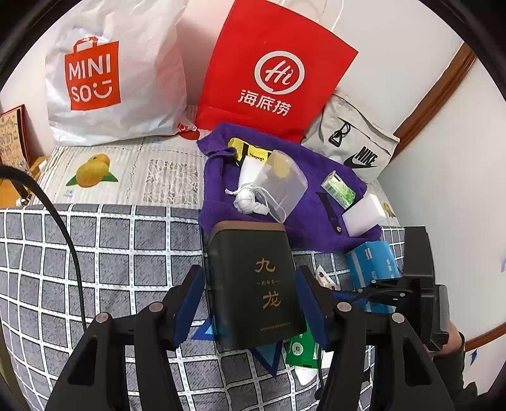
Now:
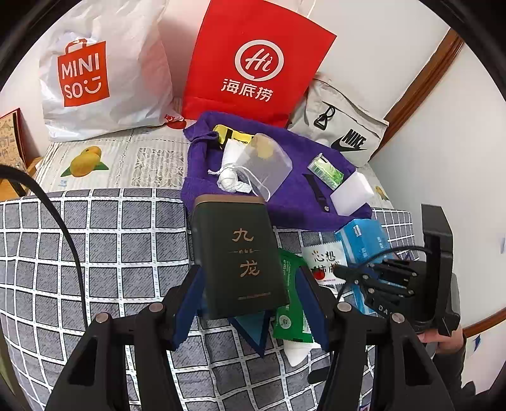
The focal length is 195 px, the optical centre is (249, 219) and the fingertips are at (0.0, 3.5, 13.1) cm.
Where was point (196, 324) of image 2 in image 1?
[213, 348]
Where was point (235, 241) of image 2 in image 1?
[258, 271]
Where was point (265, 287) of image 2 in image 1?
[285, 317]
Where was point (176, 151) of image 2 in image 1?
[190, 165]
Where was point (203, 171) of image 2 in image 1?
[220, 191]
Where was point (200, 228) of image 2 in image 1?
[222, 257]
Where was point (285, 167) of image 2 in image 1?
[301, 186]
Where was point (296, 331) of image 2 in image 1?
[306, 358]
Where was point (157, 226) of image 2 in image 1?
[173, 248]
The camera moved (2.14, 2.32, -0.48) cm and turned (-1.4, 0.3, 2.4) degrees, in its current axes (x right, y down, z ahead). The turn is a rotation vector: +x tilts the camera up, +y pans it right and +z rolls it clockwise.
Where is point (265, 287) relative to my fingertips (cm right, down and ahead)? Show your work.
Match in image 1: (285, 317)
Lens distortion: too large to triangulate
Depth ≈ 16.6 cm
Right of the camera ≈ 1.4 cm
Down from the camera ≈ 6.0 cm
From the fingertips = (right, down, depth) − fingertips = (1.4, 6.0, 16.6) − (0.0, 3.5, 13.1) = (1.4, 2.5, 3.5) cm
Between the fingers? no
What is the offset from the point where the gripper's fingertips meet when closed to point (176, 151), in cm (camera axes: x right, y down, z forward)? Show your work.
Match in image 1: (190, 165)
Lens distortion: too large to triangulate
Depth ≈ 28.8 cm
Right of the camera ≈ -11.9 cm
Down from the camera ≈ -11.1 cm
From the fingertips = (right, down, depth) − fingertips = (-11.9, -11.1, 28.8) − (0.0, 3.5, 13.1) = (-11.9, -14.6, 15.7) cm
Between the fingers? no
